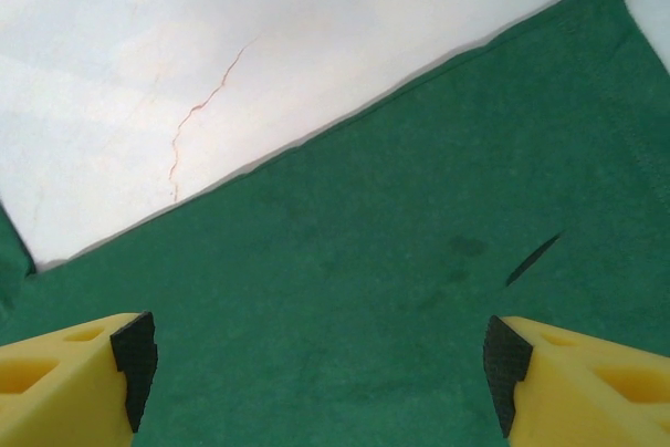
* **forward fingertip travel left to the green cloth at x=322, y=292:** 4 inches
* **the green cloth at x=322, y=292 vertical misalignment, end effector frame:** 3 inches down
